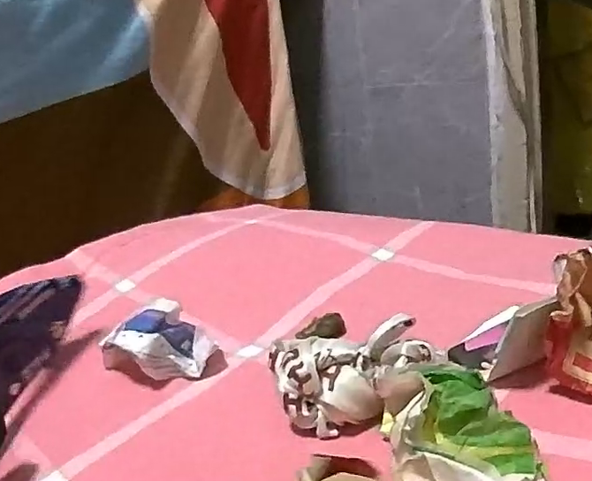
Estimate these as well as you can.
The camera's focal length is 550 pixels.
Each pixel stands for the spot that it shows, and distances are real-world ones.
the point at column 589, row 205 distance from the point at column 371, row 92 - 1040 mm.
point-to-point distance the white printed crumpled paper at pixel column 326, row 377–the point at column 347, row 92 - 599 mm.
